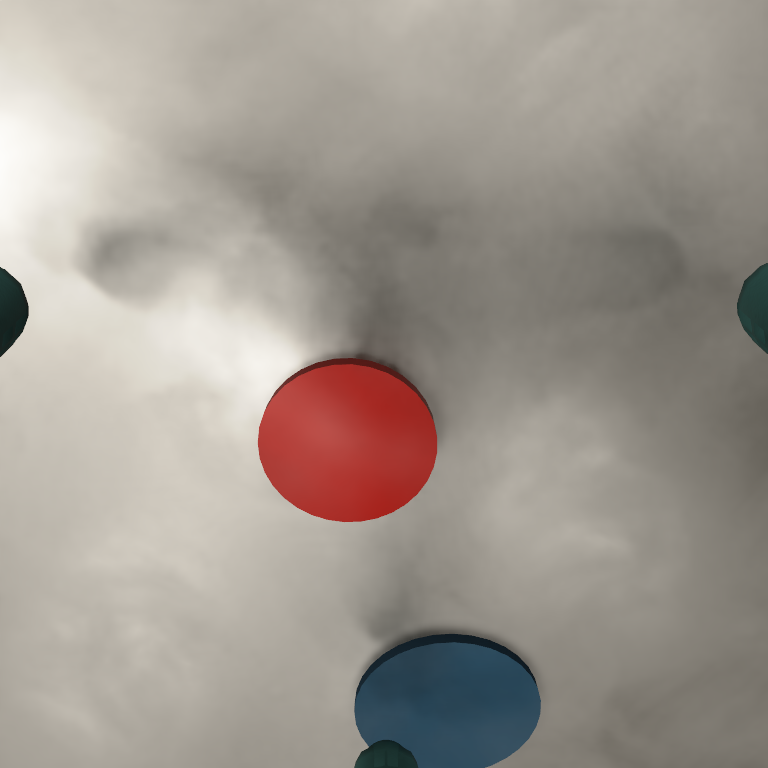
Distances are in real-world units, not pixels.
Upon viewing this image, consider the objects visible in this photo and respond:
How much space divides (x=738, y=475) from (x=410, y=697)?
5.46 inches

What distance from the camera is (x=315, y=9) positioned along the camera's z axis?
0.145 metres

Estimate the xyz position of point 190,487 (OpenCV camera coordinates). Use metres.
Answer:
(-0.062, 0.033, 0.197)

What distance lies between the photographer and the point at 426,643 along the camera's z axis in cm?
22.0

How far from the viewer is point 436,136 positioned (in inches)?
6.16

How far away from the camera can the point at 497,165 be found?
15.9 cm

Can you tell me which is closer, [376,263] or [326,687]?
[376,263]

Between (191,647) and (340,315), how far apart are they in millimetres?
137

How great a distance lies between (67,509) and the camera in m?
0.200

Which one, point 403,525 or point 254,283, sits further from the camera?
point 403,525

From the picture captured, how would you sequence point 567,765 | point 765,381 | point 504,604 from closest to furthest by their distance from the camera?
point 765,381 → point 504,604 → point 567,765

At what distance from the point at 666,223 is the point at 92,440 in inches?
7.00

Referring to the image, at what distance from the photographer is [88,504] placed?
0.199 m

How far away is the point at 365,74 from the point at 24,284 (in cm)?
10.8

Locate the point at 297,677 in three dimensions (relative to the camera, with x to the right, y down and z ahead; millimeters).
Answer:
(-32, 109, 230)

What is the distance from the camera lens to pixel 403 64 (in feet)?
0.492

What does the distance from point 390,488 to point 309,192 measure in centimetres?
9.0

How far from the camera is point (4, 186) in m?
0.161

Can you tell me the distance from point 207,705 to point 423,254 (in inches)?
7.42

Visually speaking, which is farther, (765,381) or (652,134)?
(765,381)

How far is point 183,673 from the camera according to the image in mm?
229

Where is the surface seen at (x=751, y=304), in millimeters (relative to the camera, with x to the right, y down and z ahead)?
(80, -17, 135)

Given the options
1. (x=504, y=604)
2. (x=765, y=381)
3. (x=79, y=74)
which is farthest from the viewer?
(x=504, y=604)
